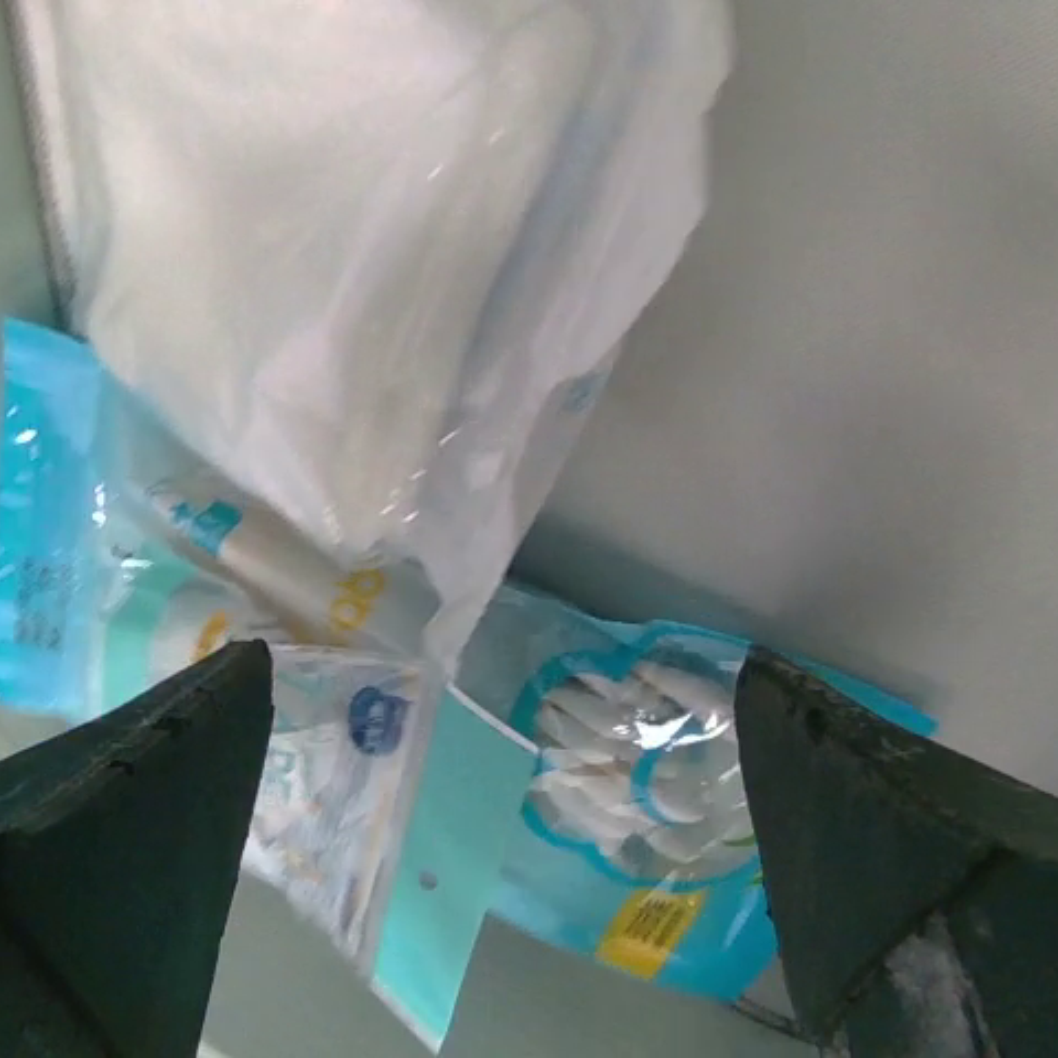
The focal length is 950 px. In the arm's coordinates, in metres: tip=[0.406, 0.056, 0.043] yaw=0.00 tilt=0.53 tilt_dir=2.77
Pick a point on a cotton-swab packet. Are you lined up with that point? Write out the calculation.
Cotton-swab packet: at (642, 761)
Spot straight below the gripper: (535, 608)
Gap right in the image ~ 0.024 m
Gap up in the image ~ -0.015 m
Image right, in the arm's axes = (cos(yaw), sin(yaw)) = (cos(0.00), sin(0.00)) = (1.000, 0.000)
Image up, in the arm's axes = (-sin(yaw), cos(yaw)) = (0.000, 1.000)
Move = gap right * image right + gap up * image up = 0.024 * (1.000, 0.000) + (-0.015) * (0.000, 1.000) = (0.024, -0.015) m
Goal = tip + move = (0.406, 0.056) + (0.024, -0.015) = (0.430, 0.041) m
Distance to move = sqrt(0.024**2 + (-0.015)**2) = 0.028 m
Lined up (within 0.02 m)? 0.028 >= 0.02, so no
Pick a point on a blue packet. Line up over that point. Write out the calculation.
Blue packet: at (62, 578)
Spot straight below the gripper: (535, 608)
Gap right in the image ~ -0.096 m
Gap up in the image ~ -0.018 m, ignoring height (the point only appears above the landing spot because of the viewpoint)
Image right, in the arm's axes = (cos(yaw), sin(yaw)) = (cos(0.00), sin(0.00)) = (1.000, 0.000)
Image up, in the arm's axes = (-sin(yaw), cos(yaw)) = (0.000, 1.000)
Move = gap right * image right + gap up * image up = -0.096 * (1.000, 0.000) + (-0.018) * (0.000, 1.000) = (-0.096, -0.018) m
Goal = tip + move = (0.406, 0.056) + (-0.096, -0.018) = (0.310, 0.038) m
Distance to move = sqrt((-0.096)**2 + (-0.018)**2) = 0.098 m
Already lined up (within 0.02 m)? 0.098 >= 0.02, so no
